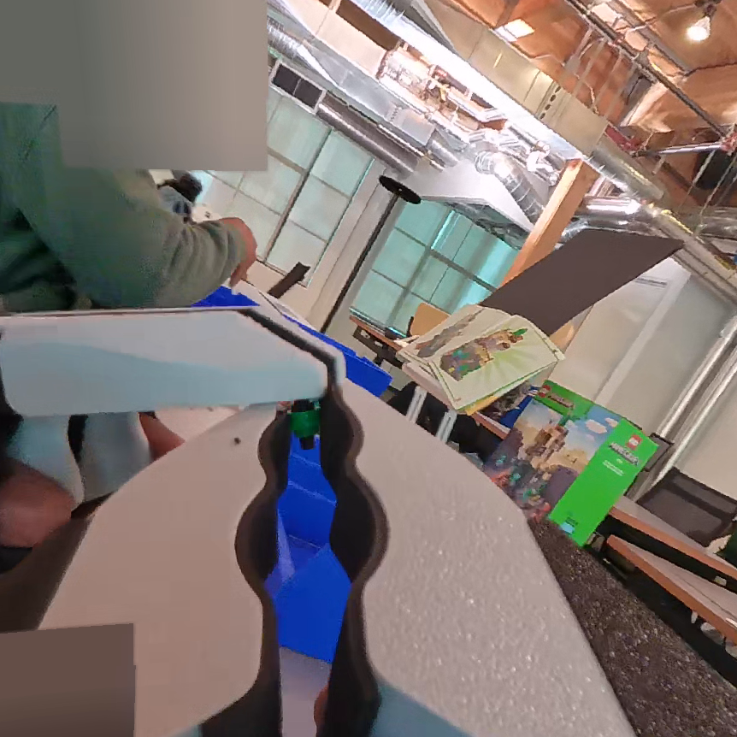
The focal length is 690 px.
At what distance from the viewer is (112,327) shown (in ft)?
0.39

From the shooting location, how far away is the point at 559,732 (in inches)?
2.53

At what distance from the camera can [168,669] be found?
0.222 feet

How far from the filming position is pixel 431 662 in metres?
0.07

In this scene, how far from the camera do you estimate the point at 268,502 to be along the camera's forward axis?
3.77 inches

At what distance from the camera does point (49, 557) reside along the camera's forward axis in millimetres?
82

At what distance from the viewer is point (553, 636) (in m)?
0.08
